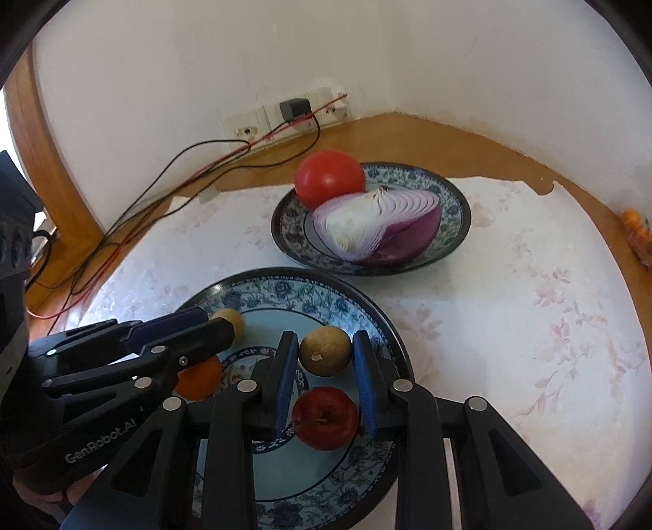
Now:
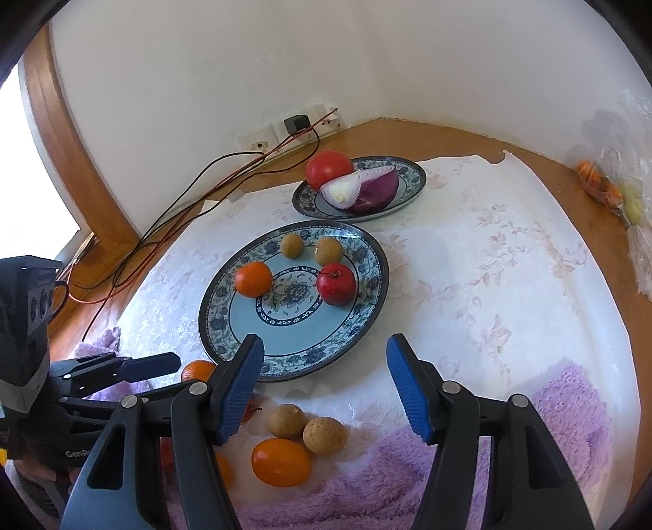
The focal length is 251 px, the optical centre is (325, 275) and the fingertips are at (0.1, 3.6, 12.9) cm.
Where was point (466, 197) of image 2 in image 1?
[520, 249]
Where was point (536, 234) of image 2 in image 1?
[600, 325]
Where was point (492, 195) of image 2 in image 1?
[551, 252]
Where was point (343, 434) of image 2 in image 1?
out of view
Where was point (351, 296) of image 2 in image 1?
[347, 438]
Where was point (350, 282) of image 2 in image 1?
[346, 425]
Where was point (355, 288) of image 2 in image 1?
[354, 425]
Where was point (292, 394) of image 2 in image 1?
out of view
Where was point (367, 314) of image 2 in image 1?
[371, 474]
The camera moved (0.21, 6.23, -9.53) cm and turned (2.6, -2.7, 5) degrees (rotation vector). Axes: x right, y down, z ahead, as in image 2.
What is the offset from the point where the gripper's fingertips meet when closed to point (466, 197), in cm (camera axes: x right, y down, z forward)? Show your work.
Same point in image 1: (520, 249)
Lens distortion: too large to triangulate
Depth ≈ 24.8 cm
Right of the camera ≈ 16.4 cm
Down from the camera ≈ -9.1 cm
From the fingertips = (right, down, depth) - fingertips = (16.4, -9.1, 24.8) - (0.1, 3.6, 12.9) = (16.3, -12.7, 11.9) cm
Between the fingers? no
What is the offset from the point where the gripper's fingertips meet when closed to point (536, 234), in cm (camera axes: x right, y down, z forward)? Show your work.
Same point in image 1: (600, 325)
Lens distortion: too large to triangulate
Depth ≈ 17.7 cm
Right of the camera ≈ 20.6 cm
Down from the camera ≈ -4.0 cm
From the fingertips = (right, down, depth) - fingertips = (20.6, -4.0, 17.7) - (0.1, 3.6, 12.9) = (20.5, -7.6, 4.8) cm
Between the fingers? no
